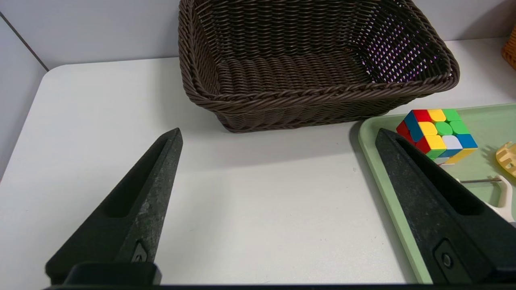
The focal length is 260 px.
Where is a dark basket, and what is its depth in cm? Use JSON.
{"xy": [314, 64], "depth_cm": 40.4}
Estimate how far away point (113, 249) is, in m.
0.063
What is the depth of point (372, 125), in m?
0.345
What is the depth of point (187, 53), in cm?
27.0
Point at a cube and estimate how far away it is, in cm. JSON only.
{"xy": [437, 135], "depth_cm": 28.2}
